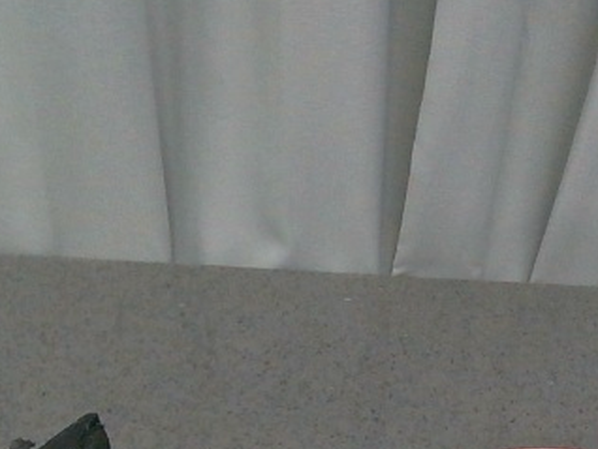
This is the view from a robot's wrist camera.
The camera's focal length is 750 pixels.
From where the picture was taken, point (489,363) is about 57.4 centimeters away.
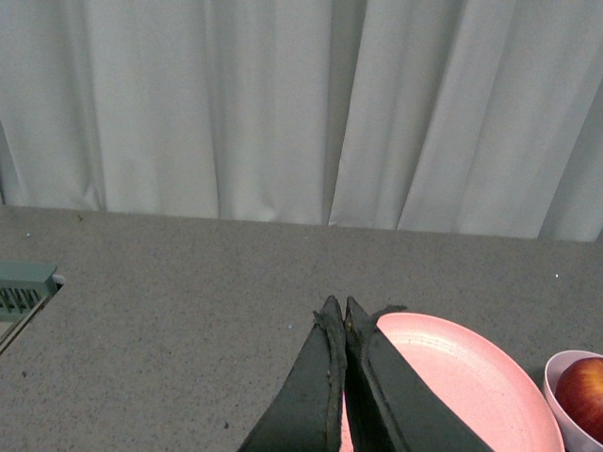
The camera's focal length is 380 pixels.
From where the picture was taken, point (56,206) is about 68.6 centimeters away.
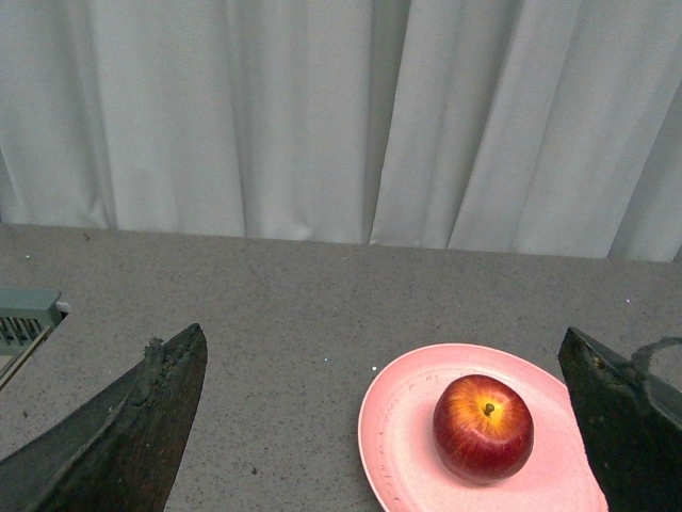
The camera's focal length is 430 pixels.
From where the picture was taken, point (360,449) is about 35.4 centimeters away.
